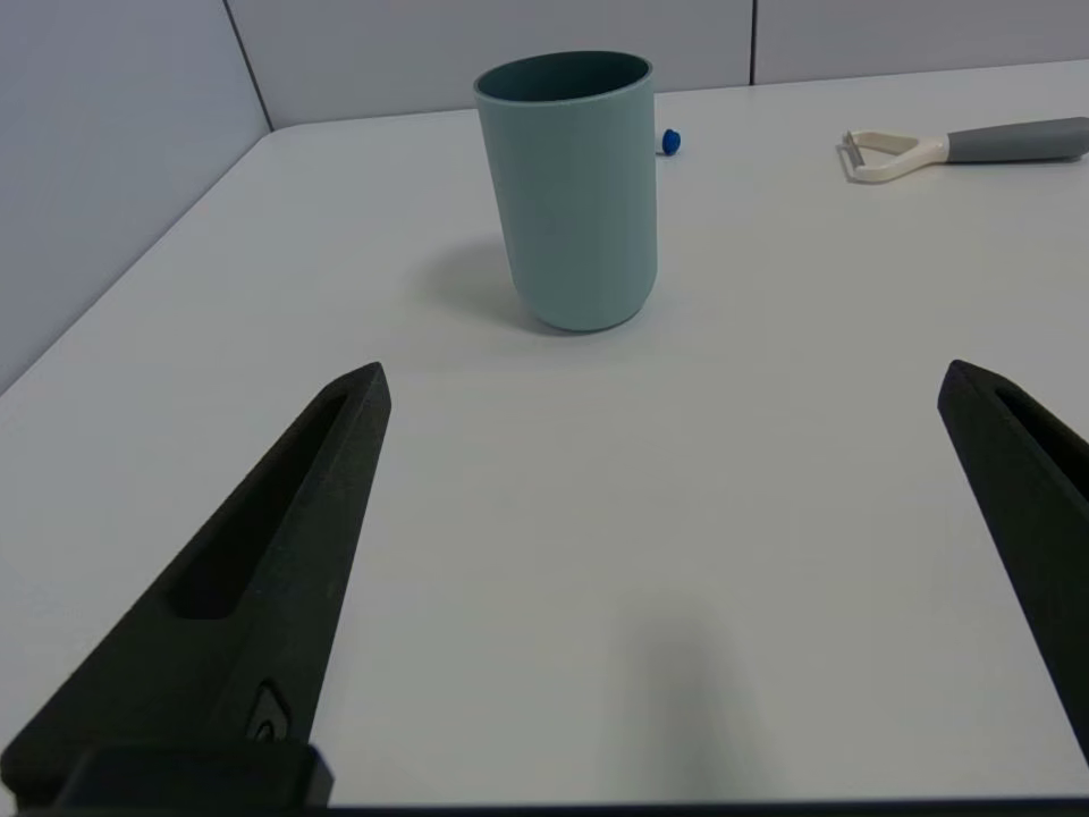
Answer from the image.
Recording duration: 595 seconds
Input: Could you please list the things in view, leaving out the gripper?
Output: Cup, peeler, blue-tipped object, white table
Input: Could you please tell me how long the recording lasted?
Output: The recording lasted 595 seconds.
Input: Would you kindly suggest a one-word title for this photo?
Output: Tabletop
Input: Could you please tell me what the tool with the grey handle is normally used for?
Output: It is normally used for peeling the skin off fruit and vegetables.
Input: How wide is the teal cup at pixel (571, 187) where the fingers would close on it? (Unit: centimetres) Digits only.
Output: 6.7
